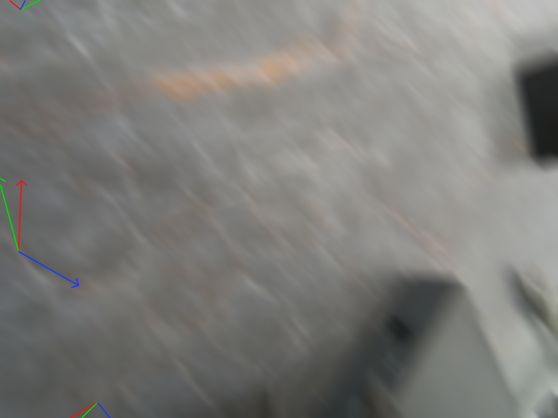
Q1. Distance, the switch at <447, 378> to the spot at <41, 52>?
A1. My estimate is 14.6cm.

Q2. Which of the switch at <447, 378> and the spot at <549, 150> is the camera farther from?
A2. The spot at <549, 150> is further away.

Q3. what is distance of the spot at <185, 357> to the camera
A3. 9.3cm from the camera.

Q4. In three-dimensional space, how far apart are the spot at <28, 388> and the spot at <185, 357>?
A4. About 3.3cm, straight-line.

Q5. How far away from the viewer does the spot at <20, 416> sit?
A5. The spot at <20, 416> sits about 7.5cm away.

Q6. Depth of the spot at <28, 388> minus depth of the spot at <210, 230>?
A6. About -2.3cm.

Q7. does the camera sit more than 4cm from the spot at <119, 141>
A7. yes

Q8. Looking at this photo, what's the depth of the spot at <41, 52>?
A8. Around 8.4cm.

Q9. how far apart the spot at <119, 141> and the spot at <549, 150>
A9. Around 26.7cm, point to point.

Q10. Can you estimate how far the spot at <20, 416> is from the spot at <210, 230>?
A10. They're about 5.6cm apart.

